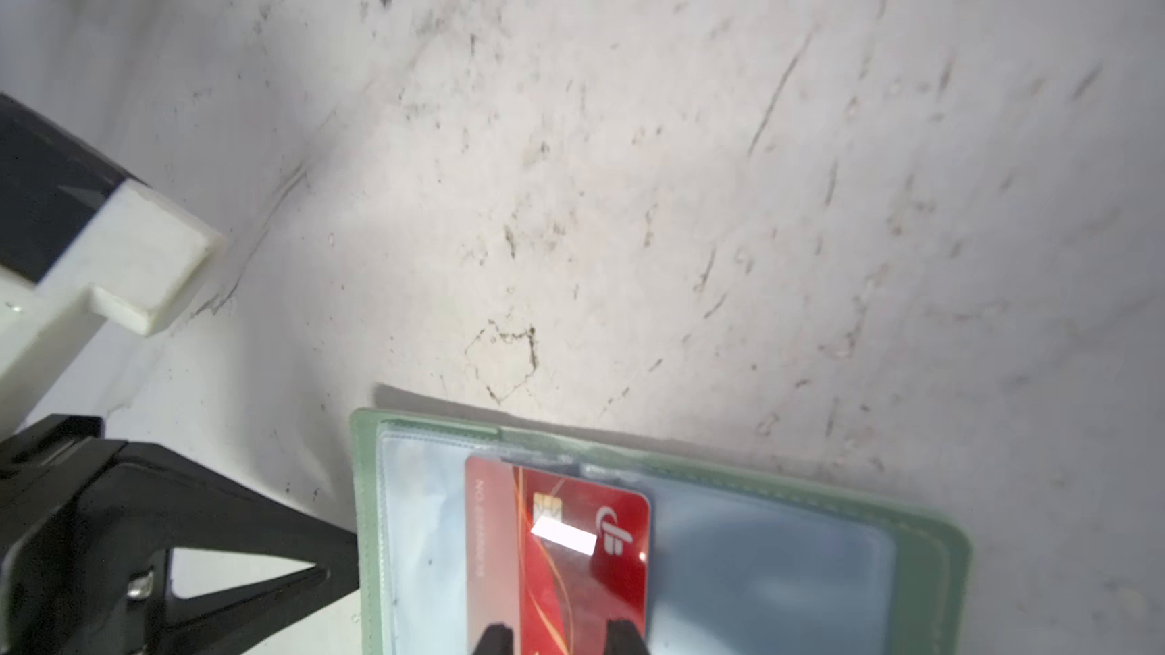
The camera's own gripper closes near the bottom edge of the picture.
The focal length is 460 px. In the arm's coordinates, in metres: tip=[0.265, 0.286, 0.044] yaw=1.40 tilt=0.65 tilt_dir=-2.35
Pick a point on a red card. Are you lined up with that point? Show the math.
Red card: at (566, 568)
Where the gripper would land if lowered vertically: (612, 590)
Offset right in the image: about -0.013 m
Offset up in the image: about 0.003 m
Image right, in the arm's axes = (cos(yaw), sin(yaw)) = (cos(1.40), sin(1.40)) = (0.170, 0.985)
Image up, in the arm's axes = (-sin(yaw), cos(yaw)) = (-0.985, 0.170)
Move = offset right * image right + offset up * image up = -0.013 * (0.170, 0.985) + 0.003 * (-0.985, 0.170) = (-0.005, -0.012) m
New position = tip + move = (0.265, 0.286) + (-0.005, -0.012) = (0.260, 0.274) m
Distance to move = sqrt((-0.005)^2 + (-0.012)^2) = 0.013 m
Lined up (within 0.02 m)? 0.013 < 0.02, so yes
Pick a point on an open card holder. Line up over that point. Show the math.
Open card holder: at (367, 554)
Where the gripper would land if lowered vertically: (612, 590)
Offset right in the image: about -0.091 m
Offset up in the image: about -0.011 m (measured parallel to the ground, though from here the point appears above the landing spot)
Image right, in the arm's axes = (cos(yaw), sin(yaw)) = (cos(1.40), sin(1.40)) = (0.170, 0.985)
Image up, in the arm's axes = (-sin(yaw), cos(yaw)) = (-0.985, 0.170)
Move = offset right * image right + offset up * image up = -0.091 * (0.170, 0.985) + (-0.011) * (-0.985, 0.170) = (-0.005, -0.092) m
New position = tip + move = (0.265, 0.286) + (-0.005, -0.092) = (0.260, 0.194) m
Distance to move = sqrt((-0.005)^2 + (-0.092)^2) = 0.092 m
Already lined up (within 0.02 m)? 0.092 >= 0.02, so no
